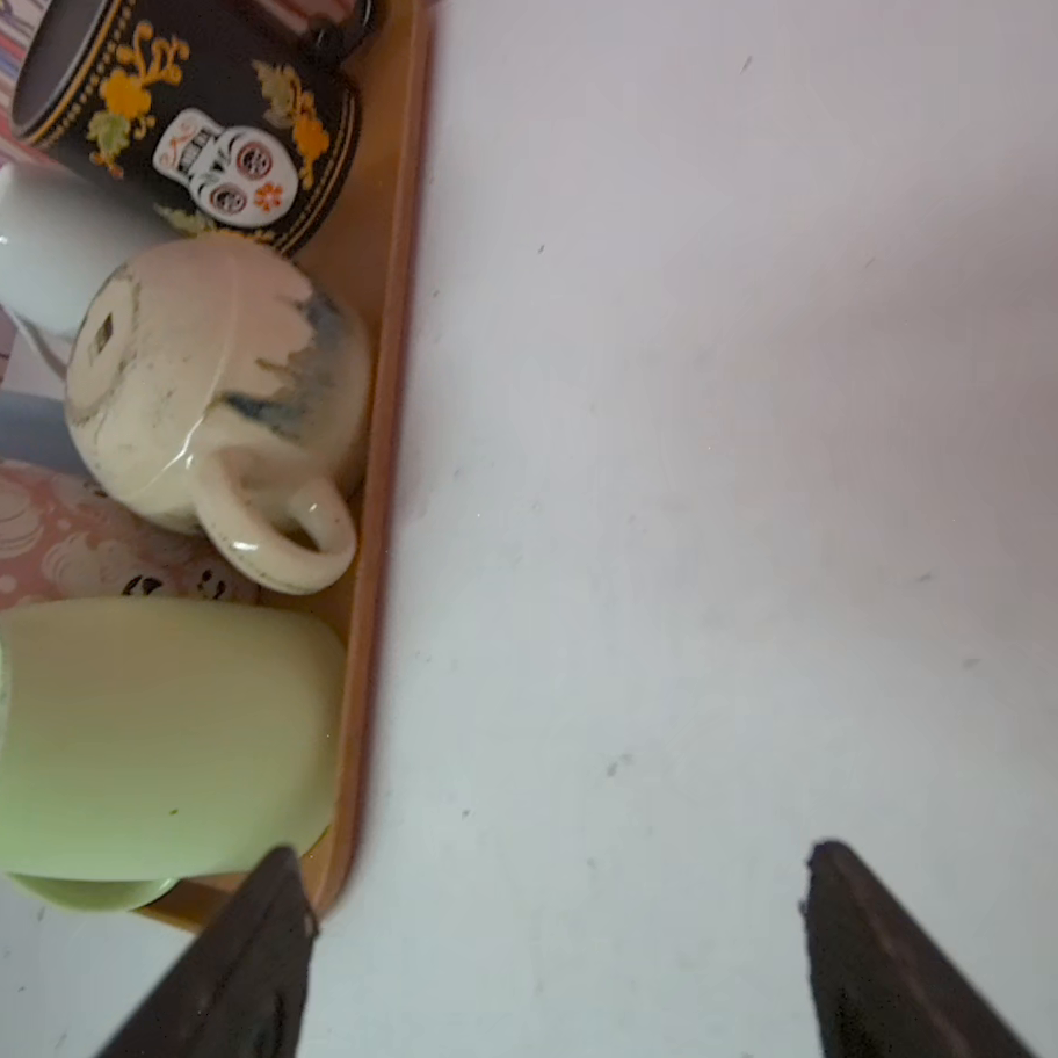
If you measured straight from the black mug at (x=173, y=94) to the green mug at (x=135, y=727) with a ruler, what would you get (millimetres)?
~227mm
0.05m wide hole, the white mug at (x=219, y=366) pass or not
No
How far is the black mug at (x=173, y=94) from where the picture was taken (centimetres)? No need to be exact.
~31cm
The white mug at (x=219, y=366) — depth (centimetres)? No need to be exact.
~24cm
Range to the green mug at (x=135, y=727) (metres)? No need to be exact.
~0.21m
